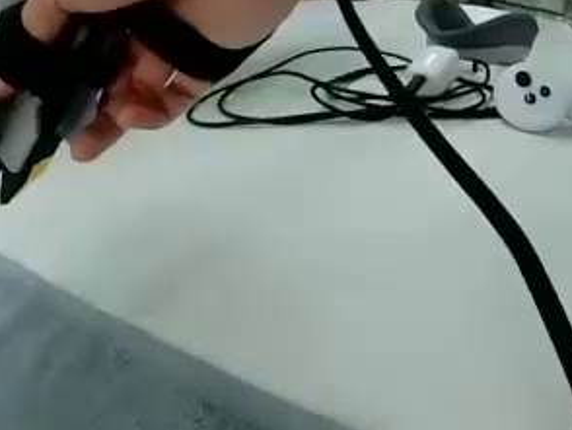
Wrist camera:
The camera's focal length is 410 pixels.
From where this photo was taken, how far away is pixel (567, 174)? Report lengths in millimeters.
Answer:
Approximately 248 mm.
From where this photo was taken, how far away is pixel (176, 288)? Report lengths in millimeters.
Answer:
Approximately 204 mm.
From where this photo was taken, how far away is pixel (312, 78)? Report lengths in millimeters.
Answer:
Approximately 420 mm.
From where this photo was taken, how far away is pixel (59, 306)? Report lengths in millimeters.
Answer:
Approximately 210 mm.
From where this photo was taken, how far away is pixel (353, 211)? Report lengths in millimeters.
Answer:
Approximately 236 mm.
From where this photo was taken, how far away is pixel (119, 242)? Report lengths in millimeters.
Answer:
Approximately 250 mm.
